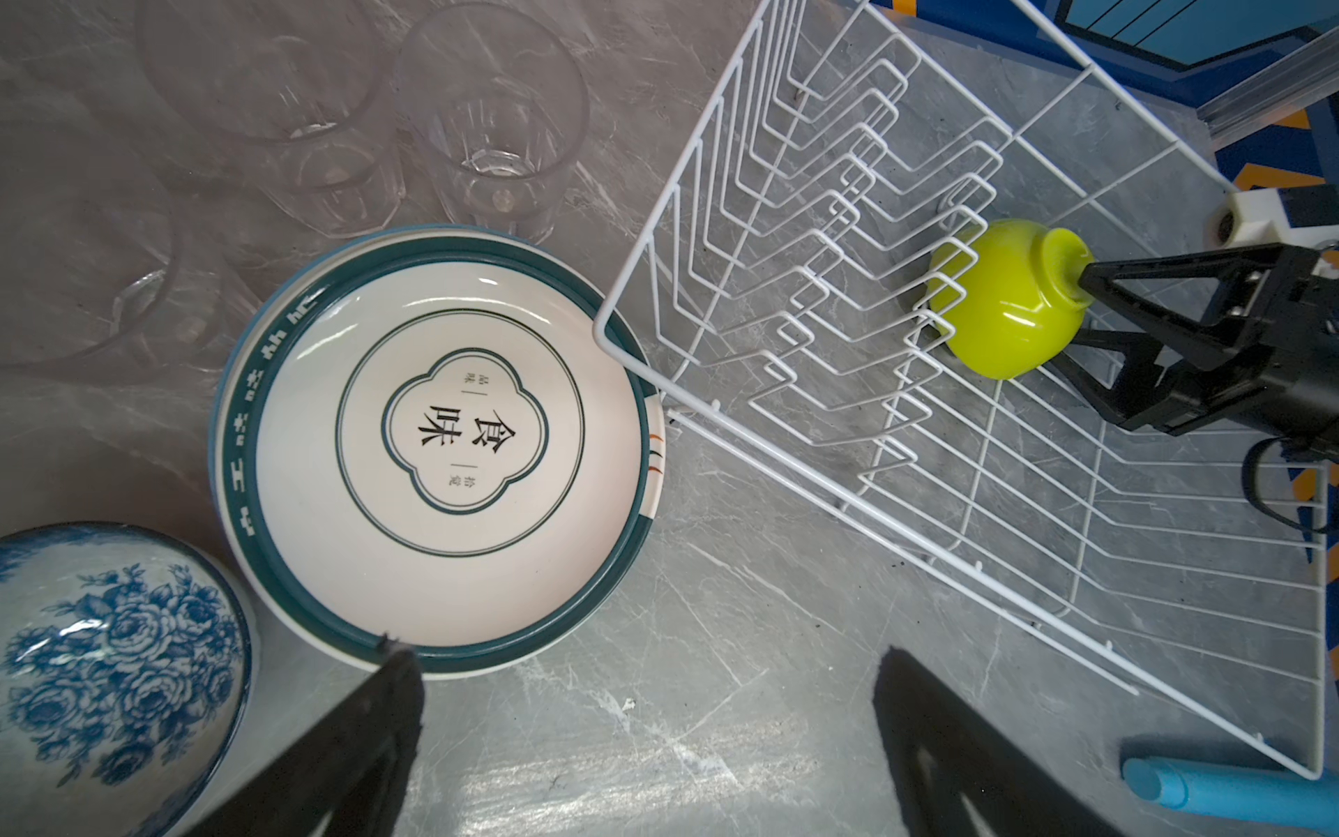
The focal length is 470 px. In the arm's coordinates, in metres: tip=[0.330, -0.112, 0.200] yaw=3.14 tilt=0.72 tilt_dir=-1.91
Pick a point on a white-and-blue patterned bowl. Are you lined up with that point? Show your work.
White-and-blue patterned bowl: pixel (127, 640)
Going straight down, the gripper lands at: (564, 583)
Offset right in the picture: about -0.188 m
Offset up in the picture: about -0.020 m
Picture right, in the arm's axes = (cos(yaw), sin(yaw)) = (cos(3.14), sin(3.14)) = (-1.000, 0.002)
Picture up, in the arm's axes = (-sin(yaw), cos(yaw)) = (-0.002, -1.000)
Move = offset right * picture right + offset up * picture up = -0.188 * (-1.000, 0.002) + (-0.020) * (-0.002, -1.000) = (0.188, 0.020) m
Target = tip + move = (0.330, -0.112) + (0.188, 0.020) = (0.518, -0.092) m
Length of the move = sqrt(0.188^2 + 0.020^2) = 0.189 m
Lined up (within 0.02 m)? 0.189 >= 0.02, so no
